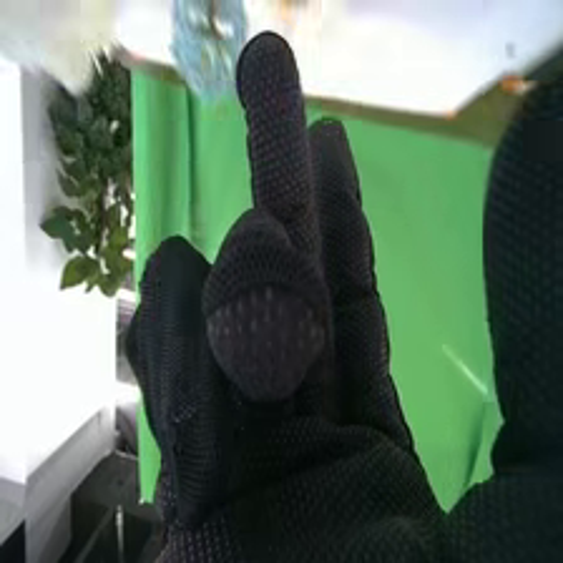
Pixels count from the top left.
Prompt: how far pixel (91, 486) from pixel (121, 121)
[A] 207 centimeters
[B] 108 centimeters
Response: [A]

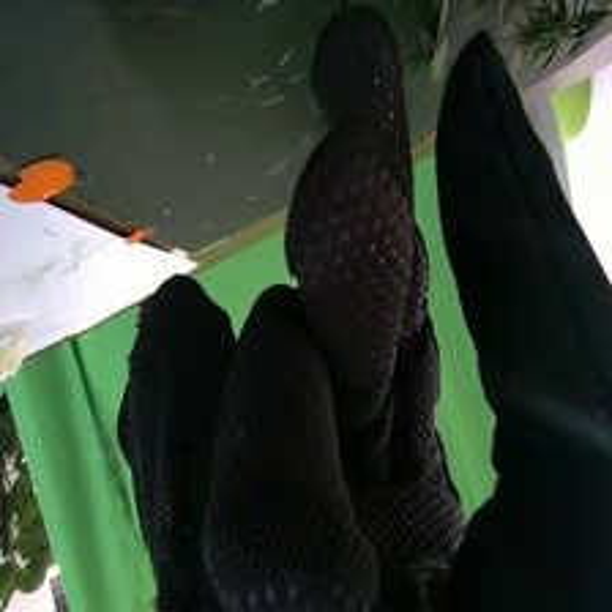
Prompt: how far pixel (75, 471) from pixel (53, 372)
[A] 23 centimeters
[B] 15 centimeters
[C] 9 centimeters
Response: [A]

